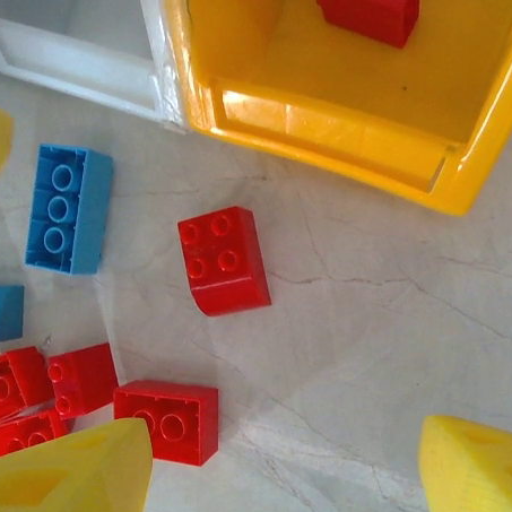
Input: In terms of the image's left and right, which way does the yellow-orange bin at (483, 50) go to reach the red lego at (219, 242)?
Output: left
Input: Within the camera frame, is the red lego at (219, 242) situated up or down from the yellow-orange bin at (483, 50)?
Output: down
